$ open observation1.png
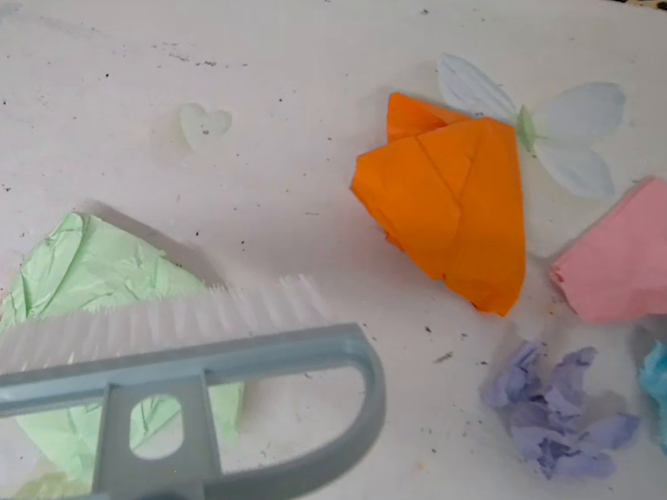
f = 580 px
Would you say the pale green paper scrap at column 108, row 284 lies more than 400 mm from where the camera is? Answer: no
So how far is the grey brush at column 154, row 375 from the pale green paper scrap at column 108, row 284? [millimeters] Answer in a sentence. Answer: The distance from the grey brush at column 154, row 375 to the pale green paper scrap at column 108, row 284 is 182 mm.
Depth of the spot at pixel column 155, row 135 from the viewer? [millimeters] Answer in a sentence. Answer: In camera coordinates, the spot at pixel column 155, row 135 has a depth of 345 mm.
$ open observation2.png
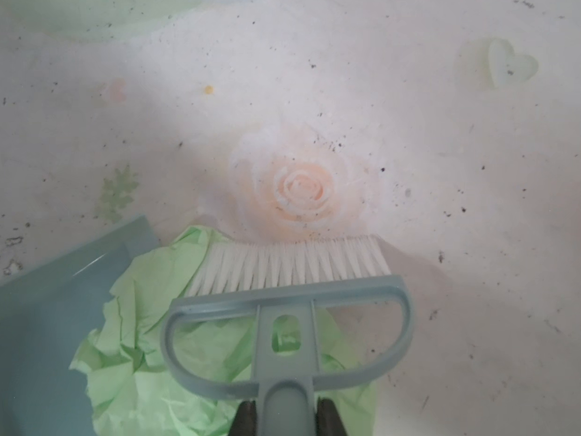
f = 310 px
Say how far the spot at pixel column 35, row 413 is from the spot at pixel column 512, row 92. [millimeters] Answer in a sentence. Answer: Between the spot at pixel column 35, row 413 and the spot at pixel column 512, row 92, the distance is 327 mm.
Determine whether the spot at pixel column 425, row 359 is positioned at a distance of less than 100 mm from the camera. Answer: no
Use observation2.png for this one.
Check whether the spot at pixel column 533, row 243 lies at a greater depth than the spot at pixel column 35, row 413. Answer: yes
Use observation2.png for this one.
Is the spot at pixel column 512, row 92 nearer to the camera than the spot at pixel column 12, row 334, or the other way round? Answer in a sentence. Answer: Comparing the spot at pixel column 12, row 334 with the spot at pixel column 512, row 92, the nearer to the camera is the spot at pixel column 12, row 334.
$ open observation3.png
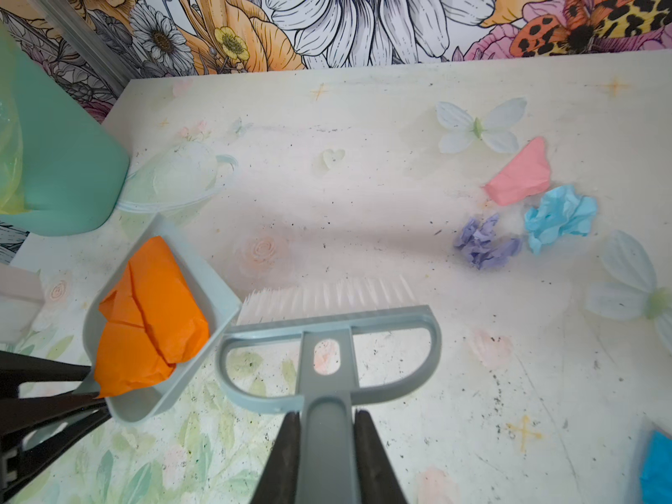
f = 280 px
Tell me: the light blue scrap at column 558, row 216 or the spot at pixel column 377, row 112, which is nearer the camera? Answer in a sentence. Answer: Comparing the light blue scrap at column 558, row 216 and the spot at pixel column 377, row 112, the smaller distance from the camera belongs to the light blue scrap at column 558, row 216.
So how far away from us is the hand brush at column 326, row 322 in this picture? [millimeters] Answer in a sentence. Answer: The hand brush at column 326, row 322 lies at roughly 116 mm from the camera.
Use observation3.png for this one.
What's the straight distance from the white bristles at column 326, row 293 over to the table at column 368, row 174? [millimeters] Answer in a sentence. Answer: The white bristles at column 326, row 293 and the table at column 368, row 174 are 272 mm apart.
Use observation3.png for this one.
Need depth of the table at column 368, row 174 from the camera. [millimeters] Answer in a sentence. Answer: Seen from the camera, the table at column 368, row 174 lies at a depth of 383 mm.
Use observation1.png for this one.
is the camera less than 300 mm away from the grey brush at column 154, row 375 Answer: yes
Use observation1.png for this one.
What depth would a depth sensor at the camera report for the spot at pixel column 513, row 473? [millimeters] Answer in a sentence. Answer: The camera sees the spot at pixel column 513, row 473 at a depth of 299 mm.
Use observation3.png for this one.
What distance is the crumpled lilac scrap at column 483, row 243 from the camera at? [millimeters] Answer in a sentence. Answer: The crumpled lilac scrap at column 483, row 243 sits 284 mm from the camera.
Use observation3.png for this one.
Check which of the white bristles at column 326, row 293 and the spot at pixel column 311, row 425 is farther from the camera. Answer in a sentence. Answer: Comparing the spot at pixel column 311, row 425 and the white bristles at column 326, row 293, the more distant object is the white bristles at column 326, row 293.
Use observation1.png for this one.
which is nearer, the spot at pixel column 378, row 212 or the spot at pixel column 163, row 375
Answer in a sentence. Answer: Of the spot at pixel column 163, row 375 and the spot at pixel column 378, row 212, the one nearer the lens is the spot at pixel column 163, row 375.
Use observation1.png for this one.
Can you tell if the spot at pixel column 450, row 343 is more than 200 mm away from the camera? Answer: yes
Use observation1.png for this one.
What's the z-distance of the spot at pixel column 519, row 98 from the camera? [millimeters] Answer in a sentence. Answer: Along the camera's viewing axis, the spot at pixel column 519, row 98 is 392 mm out.
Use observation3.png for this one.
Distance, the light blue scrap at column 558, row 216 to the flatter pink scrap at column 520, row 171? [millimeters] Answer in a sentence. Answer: The light blue scrap at column 558, row 216 and the flatter pink scrap at column 520, row 171 sit about 68 mm from each other.
